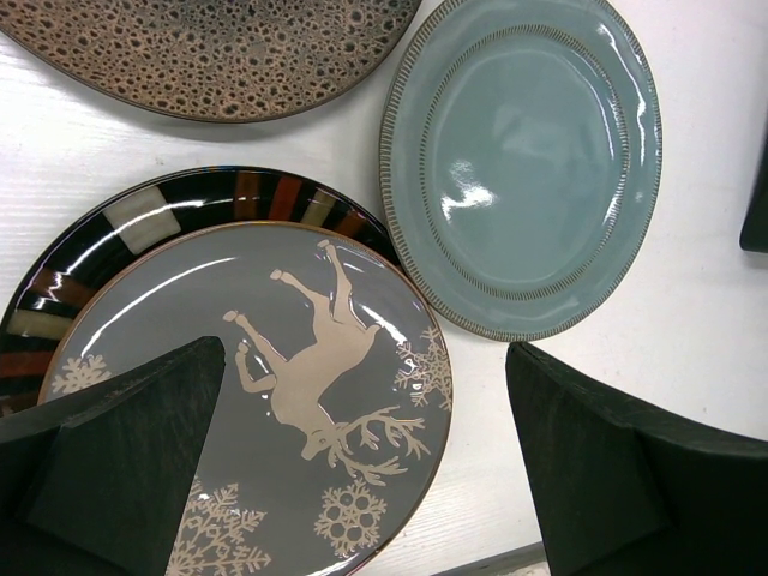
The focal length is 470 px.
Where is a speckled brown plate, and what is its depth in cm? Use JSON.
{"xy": [216, 54], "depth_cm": 22.7}
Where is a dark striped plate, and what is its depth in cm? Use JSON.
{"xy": [144, 222], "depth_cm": 21.8}
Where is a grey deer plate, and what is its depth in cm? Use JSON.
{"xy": [240, 396], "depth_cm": 25.4}
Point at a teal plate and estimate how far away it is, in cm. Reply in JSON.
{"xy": [528, 156], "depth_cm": 30.3}
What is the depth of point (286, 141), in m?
0.257
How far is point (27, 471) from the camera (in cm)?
6.8
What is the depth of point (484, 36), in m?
0.266
